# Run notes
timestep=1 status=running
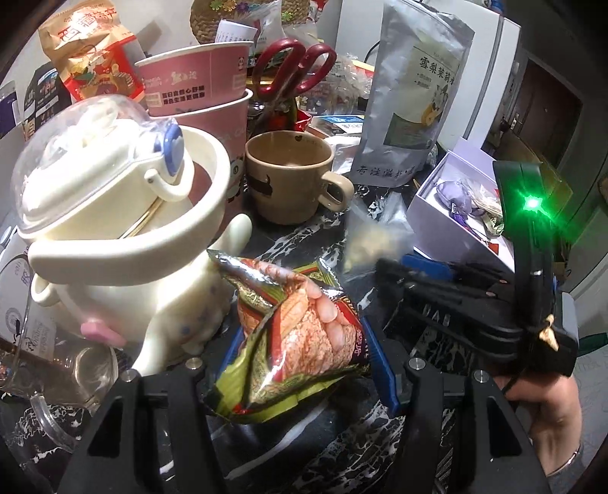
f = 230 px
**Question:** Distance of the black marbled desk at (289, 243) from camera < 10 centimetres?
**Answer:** No

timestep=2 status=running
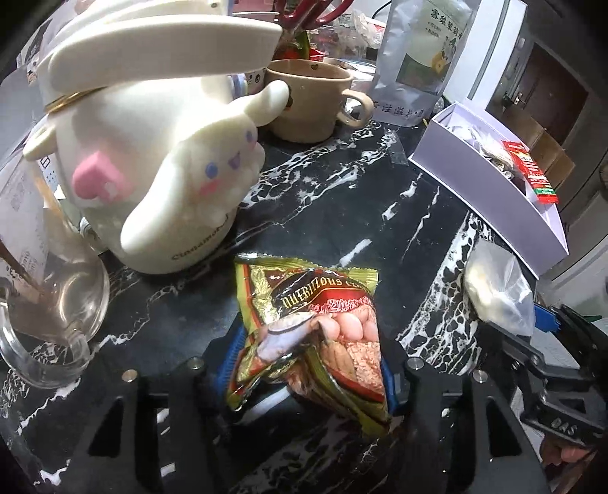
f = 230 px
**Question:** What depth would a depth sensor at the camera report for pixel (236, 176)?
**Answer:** 8.4 centimetres

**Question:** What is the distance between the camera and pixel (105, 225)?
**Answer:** 7.3 centimetres

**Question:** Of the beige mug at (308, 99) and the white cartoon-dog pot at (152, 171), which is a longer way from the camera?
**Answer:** The beige mug

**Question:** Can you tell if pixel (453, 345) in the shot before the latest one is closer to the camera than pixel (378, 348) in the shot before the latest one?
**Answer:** No

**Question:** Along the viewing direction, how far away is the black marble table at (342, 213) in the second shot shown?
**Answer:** 17.5 centimetres

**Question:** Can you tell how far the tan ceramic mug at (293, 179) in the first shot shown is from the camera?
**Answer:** 18.7 centimetres

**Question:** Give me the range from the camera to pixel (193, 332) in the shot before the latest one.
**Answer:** 9.3 centimetres

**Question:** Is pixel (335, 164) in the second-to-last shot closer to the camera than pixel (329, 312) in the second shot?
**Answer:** No

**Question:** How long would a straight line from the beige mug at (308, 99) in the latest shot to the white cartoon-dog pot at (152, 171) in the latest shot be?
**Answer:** 15.9 centimetres

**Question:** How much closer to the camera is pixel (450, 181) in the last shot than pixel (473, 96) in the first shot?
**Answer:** 14.2 centimetres

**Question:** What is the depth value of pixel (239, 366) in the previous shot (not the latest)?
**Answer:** 7.2 centimetres

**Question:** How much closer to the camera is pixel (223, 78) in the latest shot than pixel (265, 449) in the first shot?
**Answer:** 4.9 centimetres

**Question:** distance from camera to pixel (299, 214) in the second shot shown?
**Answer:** 16.9 centimetres

